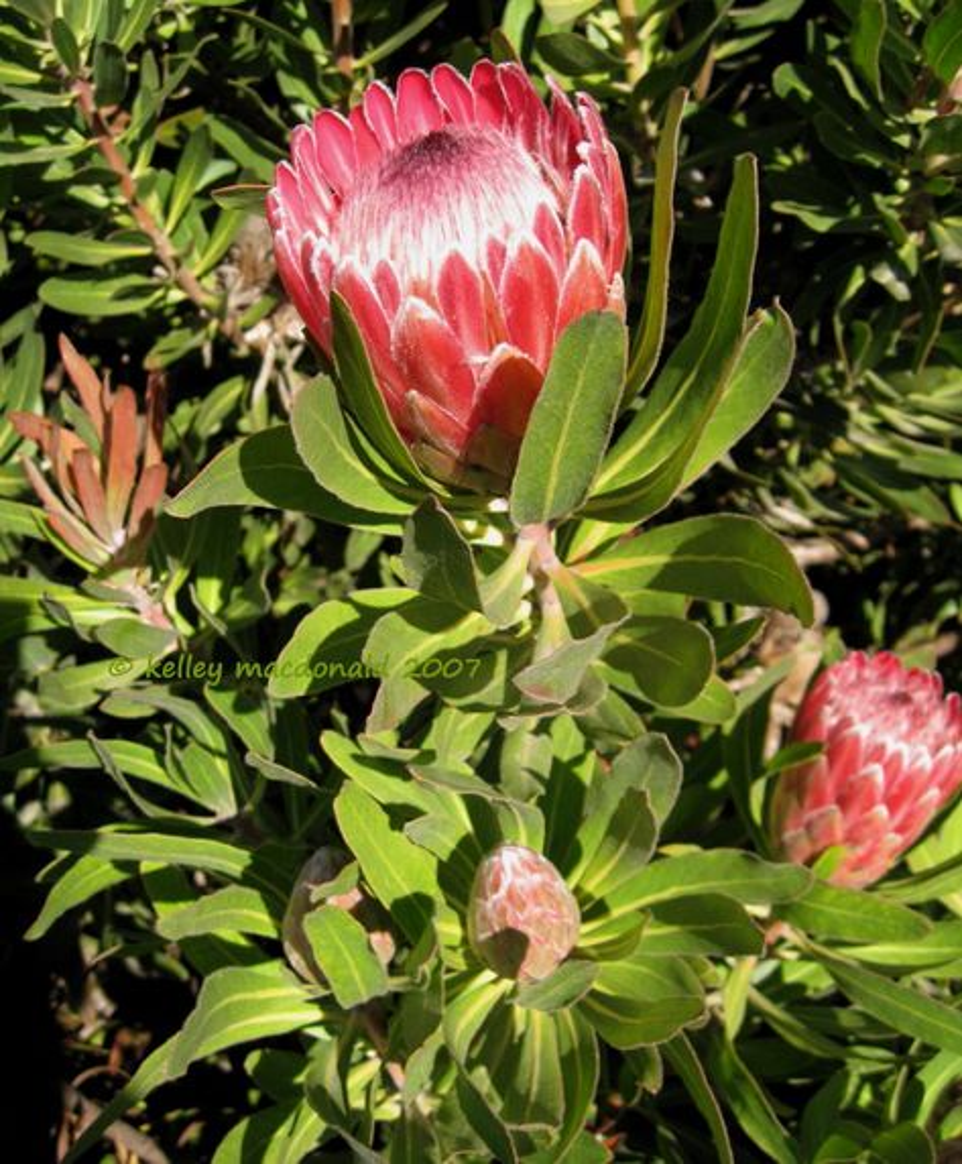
Distance from the dark purple flower center @ x=440, y=202 to the green leaf @ x=688, y=373 in cm?
It's about 7.6 cm.
gripper aperture needed for the red-tinged leaf @ x=121, y=454 in cm?
Somewhere near 0.9 cm.
Depth comparison between the branch @ x=145, y=212 and the green leaf @ x=688, y=373: which is farther?
I think the branch.
Sanity check: how long is the green leaf @ x=688, y=373 really in cm?
Looks like 9.2 cm.
Which lies at the greater depth: the red-tinged leaf @ x=121, y=454 or the dark purple flower center @ x=440, y=202?
It's the red-tinged leaf.
